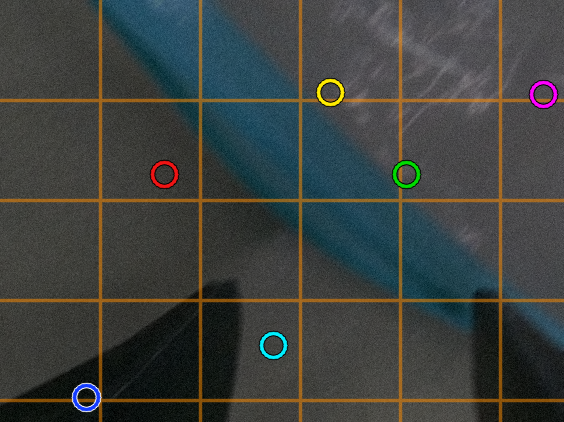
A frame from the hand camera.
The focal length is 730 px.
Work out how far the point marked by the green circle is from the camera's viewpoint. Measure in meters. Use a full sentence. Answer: Measured from the camera, the point marked by the green circle is 0.202 metres away.
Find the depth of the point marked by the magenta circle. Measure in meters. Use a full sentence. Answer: The distance between the lens and the point marked by the magenta circle is 0.210 metres.
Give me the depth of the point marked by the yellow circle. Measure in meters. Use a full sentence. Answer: The distance from the camera to the point marked by the yellow circle is 0.189 metres.
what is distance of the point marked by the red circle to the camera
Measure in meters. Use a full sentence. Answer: In this image, the depth of the point marked by the red circle is roughly 0.180 metres.
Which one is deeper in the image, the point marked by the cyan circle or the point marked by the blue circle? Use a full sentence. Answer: Checking the point marked by the blue circle against the point marked by the cyan circle, the farther from the camera turns out to be the point marked by the cyan circle.
